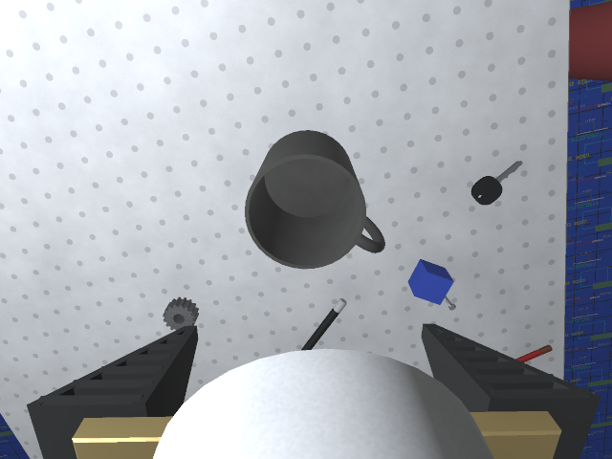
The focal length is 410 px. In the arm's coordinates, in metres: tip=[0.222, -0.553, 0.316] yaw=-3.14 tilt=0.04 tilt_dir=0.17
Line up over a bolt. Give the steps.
Bolt: at (449, 303)
Spot straight below the gripper: (311, 151)
Gap right in the picture ≈ 0.155 m
Gap up in the picture ≈ -0.164 m
Picture right, in the arm's axes = (cos(yaw), sin(yaw)) = (cos(-3.14), sin(-3.14)) = (-1.000, -0.002)
Picture up, in the arm's axes = (-sin(yaw), cos(yaw)) = (0.002, -1.000)
Move = gap right × picture right + gap up × picture up = 0.155 × (-1.000, -0.002) + (-0.164) × (0.002, -1.000) = (-0.155, 0.164) m
Target = tip + move = (0.222, -0.553) + (-0.155, 0.164) = (0.067, -0.389) m
Length of the move = √((-0.155)² + 0.164²) = 0.226 m
Lined up before the move (within 0.02 m)? 0.226 ≥ 0.02, so no
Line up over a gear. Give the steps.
Gear: at (181, 314)
Spot straight below the gripper: (311, 151)
Gap right in the picture ≈ -0.139 m
Gap up in the picture ≈ -0.177 m
Picture right, in the arm's axes = (cos(yaw), sin(yaw)) = (cos(-3.14), sin(-3.14)) = (-1.000, -0.002)
Picture up, in the arm's axes = (-sin(yaw), cos(yaw)) = (0.002, -1.000)
Move = gap right × picture right + gap up × picture up = -0.139 × (-1.000, -0.002) + (-0.177) × (0.002, -1.000) = (0.139, 0.177) m
Target = tip + move = (0.222, -0.553) + (0.139, 0.177) = (0.361, -0.376) m
Length of the move = √(0.139² + 0.177²) = 0.225 m
Lined up before the move (within 0.02 m)? 0.225 ≥ 0.02, so no
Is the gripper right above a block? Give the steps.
Block: at (430, 282)
Spot straight below the gripper: (311, 151)
Gap right in the picture ≈ 0.123 m
Gap up in the picture ≈ -0.125 m
Picture right, in the arm's axes = (cos(yaw), sin(yaw)) = (cos(-3.14), sin(-3.14)) = (-1.000, -0.002)
Picture up, in the arm's axes = (-sin(yaw), cos(yaw)) = (0.002, -1.000)
Move = gap right × picture right + gap up × picture up = 0.123 × (-1.000, -0.002) + (-0.125) × (0.002, -1.000) = (-0.123, 0.125) m
Target = tip + move = (0.222, -0.553) + (-0.123, 0.125) = (0.099, -0.428) m
Length of the move = √((-0.123)² + 0.125²) = 0.175 m
Lined up (within 0.02 m)? 0.175 ≥ 0.02, so no
